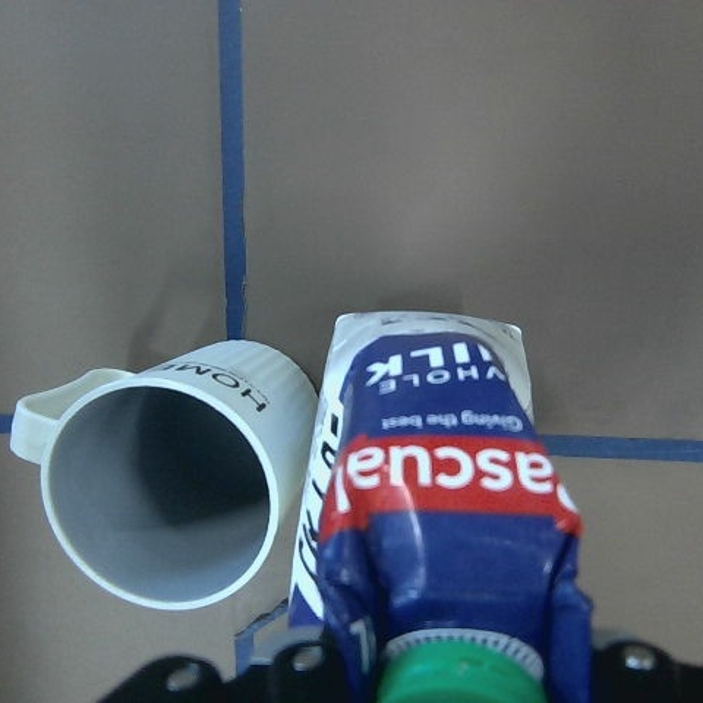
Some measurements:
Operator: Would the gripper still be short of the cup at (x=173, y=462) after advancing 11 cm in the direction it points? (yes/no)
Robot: yes
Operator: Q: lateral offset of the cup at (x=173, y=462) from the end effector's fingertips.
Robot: 4.1 in left
